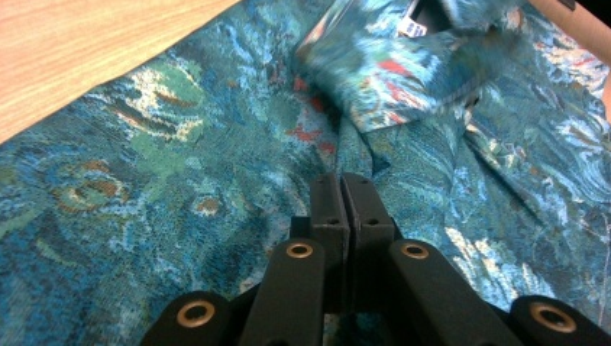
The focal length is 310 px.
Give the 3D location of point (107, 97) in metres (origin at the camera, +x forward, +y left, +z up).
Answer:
(0.124, 0.079, 0.030)

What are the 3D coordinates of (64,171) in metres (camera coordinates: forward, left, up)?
(0.107, 0.083, 0.001)

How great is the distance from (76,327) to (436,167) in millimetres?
141

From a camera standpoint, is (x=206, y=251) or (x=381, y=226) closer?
(x=381, y=226)

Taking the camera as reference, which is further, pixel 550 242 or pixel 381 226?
pixel 550 242

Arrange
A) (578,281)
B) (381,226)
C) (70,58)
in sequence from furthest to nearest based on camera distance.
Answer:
1. (578,281)
2. (70,58)
3. (381,226)

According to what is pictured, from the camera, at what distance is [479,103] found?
205mm

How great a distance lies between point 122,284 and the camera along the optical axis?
9.8cm

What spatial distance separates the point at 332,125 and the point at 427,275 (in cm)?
10.9

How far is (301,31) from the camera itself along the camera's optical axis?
0.602 ft

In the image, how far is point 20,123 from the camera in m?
0.109

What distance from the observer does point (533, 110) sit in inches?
8.70

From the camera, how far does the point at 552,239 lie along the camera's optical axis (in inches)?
6.50

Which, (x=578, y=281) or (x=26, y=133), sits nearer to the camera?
(x=26, y=133)

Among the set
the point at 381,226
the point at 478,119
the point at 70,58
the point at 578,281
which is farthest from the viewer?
the point at 478,119

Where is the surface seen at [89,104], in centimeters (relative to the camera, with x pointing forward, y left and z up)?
(12.0, 8.4, 2.6)

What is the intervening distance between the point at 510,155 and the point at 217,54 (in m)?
0.176

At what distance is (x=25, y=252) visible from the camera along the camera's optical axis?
0.093 metres

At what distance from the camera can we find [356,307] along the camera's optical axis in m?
0.080

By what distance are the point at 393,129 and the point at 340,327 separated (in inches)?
3.63

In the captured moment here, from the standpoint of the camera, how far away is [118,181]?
0.367ft

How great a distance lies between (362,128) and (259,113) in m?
0.048

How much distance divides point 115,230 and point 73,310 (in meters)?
0.025
